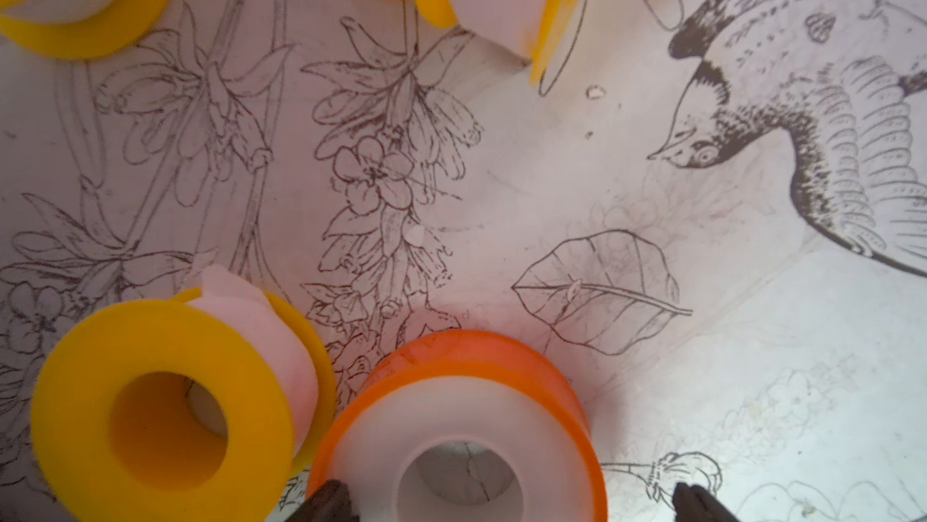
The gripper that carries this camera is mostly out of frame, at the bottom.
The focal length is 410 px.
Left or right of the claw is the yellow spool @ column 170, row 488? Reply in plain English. The lateral correction needed for the yellow spool @ column 170, row 488 is to the left.
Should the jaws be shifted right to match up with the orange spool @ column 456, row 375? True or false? false
